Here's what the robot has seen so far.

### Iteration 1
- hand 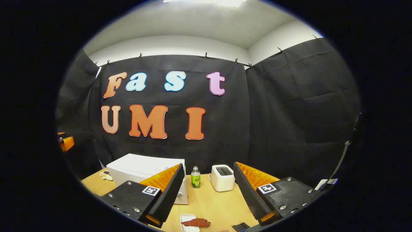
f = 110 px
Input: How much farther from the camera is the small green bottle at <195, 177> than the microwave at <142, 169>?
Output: Around 6.5 inches, I think.
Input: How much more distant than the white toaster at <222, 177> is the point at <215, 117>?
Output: Estimated 16.7 inches.
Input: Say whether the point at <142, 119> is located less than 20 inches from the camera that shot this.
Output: Nope.

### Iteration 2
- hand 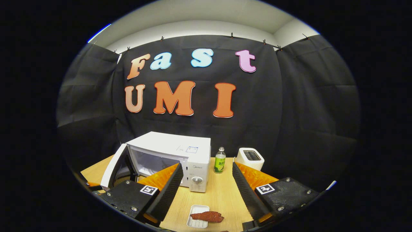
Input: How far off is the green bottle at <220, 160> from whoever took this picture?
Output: That's 22.0 inches.
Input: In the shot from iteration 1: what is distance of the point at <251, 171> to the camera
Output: Close to 4.2 inches.

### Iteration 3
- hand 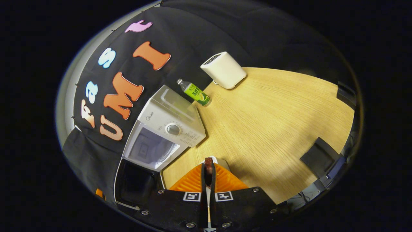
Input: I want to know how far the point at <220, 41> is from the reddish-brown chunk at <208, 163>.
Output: They're about 34.2 inches apart.
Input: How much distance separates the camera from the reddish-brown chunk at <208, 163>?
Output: Looks like 5.2 inches.

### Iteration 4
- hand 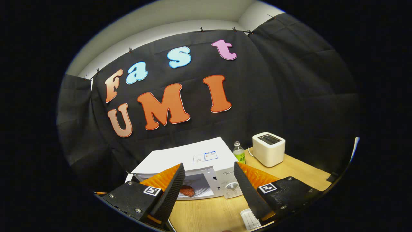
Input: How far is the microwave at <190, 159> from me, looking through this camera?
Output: Estimated at 14.6 inches.
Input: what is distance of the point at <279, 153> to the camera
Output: Maybe 16.4 inches.
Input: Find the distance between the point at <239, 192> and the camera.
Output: Close to 11.1 inches.
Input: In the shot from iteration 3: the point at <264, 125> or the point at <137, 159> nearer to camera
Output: The point at <264, 125>, I think.
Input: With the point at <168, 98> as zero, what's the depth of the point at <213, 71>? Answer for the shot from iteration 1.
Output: 5.2 inches behind.
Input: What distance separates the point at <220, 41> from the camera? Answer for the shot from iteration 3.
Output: 22.4 inches from the camera.
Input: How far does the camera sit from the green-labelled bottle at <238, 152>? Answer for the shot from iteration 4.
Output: Close to 20.1 inches.
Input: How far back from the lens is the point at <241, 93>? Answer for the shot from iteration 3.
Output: I'd say 15.0 inches.
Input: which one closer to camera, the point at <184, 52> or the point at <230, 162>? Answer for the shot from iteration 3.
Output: The point at <230, 162>, it seems.
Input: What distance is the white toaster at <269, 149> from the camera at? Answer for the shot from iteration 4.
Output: Somewhere near 17.1 inches.
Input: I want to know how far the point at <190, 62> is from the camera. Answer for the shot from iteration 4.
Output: That's 27.5 inches.
